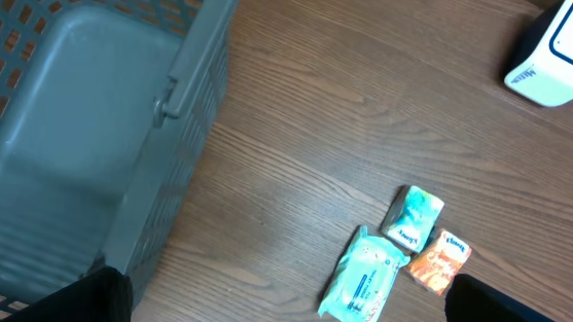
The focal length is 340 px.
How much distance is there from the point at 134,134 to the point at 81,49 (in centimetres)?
12.9

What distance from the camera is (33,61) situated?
1.344 feet

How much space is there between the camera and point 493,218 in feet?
1.522

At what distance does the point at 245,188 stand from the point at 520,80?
1.336 feet

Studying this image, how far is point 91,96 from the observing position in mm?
423

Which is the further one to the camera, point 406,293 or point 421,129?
point 421,129

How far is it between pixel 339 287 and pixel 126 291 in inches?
14.03

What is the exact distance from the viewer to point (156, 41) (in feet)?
1.434

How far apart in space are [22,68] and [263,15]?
310mm

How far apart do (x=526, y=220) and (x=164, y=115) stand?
0.508 meters

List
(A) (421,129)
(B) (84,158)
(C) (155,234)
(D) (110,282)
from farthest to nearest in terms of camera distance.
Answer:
(A) (421,129), (B) (84,158), (C) (155,234), (D) (110,282)

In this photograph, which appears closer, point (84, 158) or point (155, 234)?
point (155, 234)

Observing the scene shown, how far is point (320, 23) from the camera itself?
480 millimetres

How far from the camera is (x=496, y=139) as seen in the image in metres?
0.478

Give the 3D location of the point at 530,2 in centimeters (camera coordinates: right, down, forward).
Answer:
(37.1, -24.1, 51.0)

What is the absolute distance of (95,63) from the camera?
42.8 centimetres

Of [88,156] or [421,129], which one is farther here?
[421,129]

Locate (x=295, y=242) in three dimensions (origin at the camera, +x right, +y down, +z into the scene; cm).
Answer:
(1.2, 10.8, 44.0)

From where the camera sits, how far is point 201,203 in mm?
437

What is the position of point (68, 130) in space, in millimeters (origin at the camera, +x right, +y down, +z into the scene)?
(-272, -38, 416)

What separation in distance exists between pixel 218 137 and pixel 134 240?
0.908 feet

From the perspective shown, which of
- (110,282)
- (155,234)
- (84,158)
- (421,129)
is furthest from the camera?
(421,129)

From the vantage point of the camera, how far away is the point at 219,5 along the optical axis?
19.0cm
